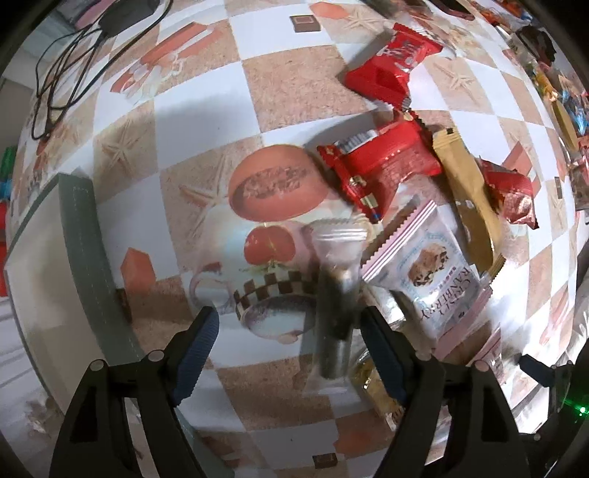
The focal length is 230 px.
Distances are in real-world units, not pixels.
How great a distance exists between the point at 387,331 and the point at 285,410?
95 millimetres

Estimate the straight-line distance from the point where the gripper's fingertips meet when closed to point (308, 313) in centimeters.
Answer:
1.5

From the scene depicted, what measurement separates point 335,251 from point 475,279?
8.8 cm

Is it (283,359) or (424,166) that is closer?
(424,166)

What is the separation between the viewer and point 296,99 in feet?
0.364

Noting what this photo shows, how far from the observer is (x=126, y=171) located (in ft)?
0.383

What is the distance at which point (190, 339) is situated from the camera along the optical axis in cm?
8.0

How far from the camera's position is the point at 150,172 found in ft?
0.382

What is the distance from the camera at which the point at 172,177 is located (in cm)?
11.6

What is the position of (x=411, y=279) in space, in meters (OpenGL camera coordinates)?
(0.063, -0.015, -0.105)

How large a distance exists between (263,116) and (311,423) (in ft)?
0.660

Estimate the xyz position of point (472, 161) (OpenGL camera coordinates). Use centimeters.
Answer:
(11.1, 5.4, -9.7)

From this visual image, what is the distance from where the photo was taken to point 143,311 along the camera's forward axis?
12.3cm

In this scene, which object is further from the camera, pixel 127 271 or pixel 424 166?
pixel 127 271

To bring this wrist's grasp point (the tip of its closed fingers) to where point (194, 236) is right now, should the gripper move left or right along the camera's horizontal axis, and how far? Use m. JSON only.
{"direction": "left", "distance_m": 0.053}

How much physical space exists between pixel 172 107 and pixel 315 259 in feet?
0.438

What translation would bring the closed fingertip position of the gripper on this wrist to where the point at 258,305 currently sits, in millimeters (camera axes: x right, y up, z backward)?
(-17, 5, 10)

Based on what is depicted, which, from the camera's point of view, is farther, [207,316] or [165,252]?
[165,252]

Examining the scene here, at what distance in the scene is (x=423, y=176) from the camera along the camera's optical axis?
11.2 cm

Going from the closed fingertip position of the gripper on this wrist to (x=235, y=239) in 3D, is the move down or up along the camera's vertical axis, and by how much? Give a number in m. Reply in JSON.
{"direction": "up", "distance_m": 0.041}

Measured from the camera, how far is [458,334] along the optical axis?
10.6 centimetres

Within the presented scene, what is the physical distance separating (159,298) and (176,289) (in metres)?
0.015

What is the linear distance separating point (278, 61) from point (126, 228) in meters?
0.147

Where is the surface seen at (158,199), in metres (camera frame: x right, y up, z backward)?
(-0.079, 0.030, -0.118)

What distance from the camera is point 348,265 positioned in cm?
11.2
